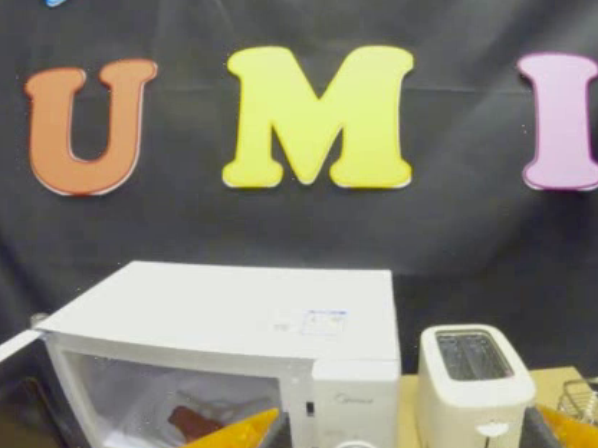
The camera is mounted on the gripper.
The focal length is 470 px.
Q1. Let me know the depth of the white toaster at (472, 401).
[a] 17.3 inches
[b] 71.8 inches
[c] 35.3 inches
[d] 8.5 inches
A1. a

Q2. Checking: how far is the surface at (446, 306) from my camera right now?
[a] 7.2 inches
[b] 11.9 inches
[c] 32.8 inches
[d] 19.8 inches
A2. c

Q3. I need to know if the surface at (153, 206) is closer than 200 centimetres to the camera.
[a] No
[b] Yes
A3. b

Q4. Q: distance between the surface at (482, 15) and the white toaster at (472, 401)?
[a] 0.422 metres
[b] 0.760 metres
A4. b

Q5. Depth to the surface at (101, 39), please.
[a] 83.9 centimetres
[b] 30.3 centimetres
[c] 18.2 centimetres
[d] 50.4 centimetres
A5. a

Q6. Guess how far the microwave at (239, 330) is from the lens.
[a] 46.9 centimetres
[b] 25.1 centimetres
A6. a

